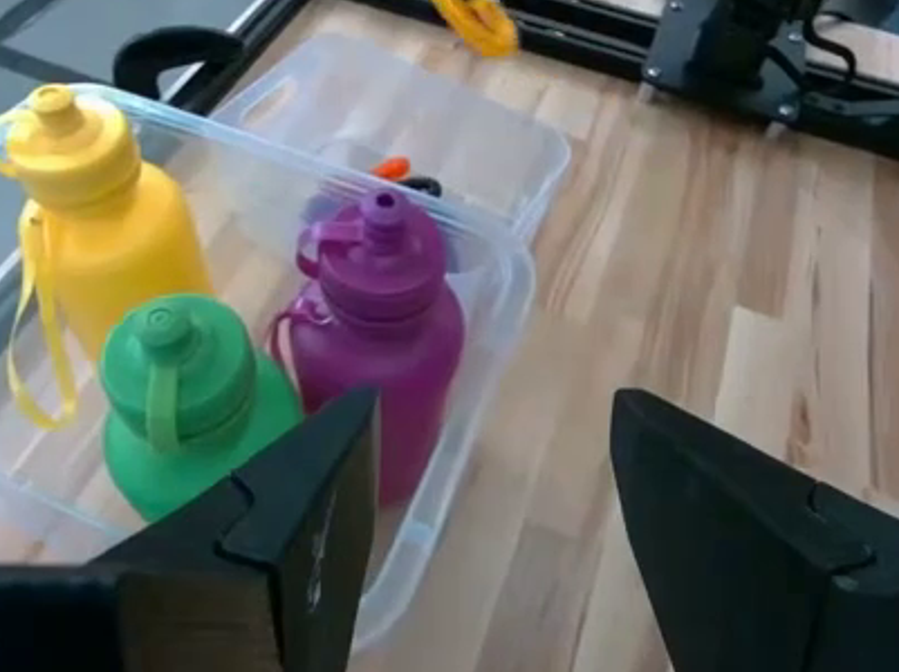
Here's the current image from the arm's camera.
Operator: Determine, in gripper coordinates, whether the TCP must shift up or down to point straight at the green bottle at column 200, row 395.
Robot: down
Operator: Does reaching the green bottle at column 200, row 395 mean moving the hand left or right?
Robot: left
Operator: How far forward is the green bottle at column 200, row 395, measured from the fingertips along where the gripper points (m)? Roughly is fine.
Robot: approximately 0.10 m
